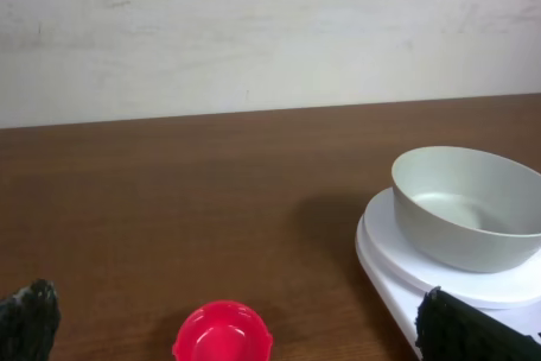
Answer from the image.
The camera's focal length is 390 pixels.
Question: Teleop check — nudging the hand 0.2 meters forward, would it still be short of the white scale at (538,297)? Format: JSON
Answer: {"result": false}

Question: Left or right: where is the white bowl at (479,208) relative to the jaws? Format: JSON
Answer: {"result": "right"}

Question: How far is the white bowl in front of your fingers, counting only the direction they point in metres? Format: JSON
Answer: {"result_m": 0.211}

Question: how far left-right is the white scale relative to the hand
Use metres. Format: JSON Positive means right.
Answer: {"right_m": 0.203}

